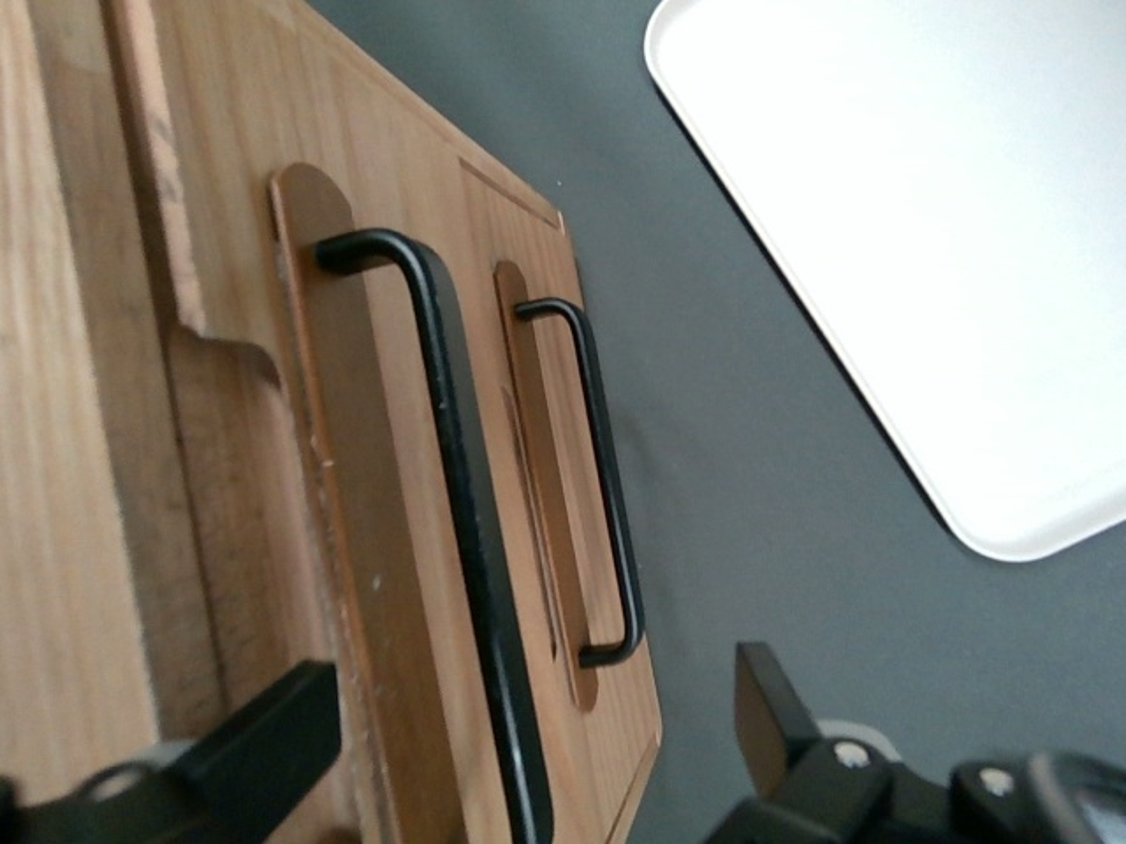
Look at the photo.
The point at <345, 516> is 0.280 metres above the work surface.
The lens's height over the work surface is 0.420 metres.
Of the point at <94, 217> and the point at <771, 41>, the point at <94, 217> is higher.
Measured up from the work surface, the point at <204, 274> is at 0.306 metres.
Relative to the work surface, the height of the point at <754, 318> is 0.000 metres.
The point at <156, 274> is 0.313 metres above the work surface.
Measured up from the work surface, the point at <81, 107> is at 0.322 metres.
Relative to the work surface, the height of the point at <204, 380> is 0.306 metres.
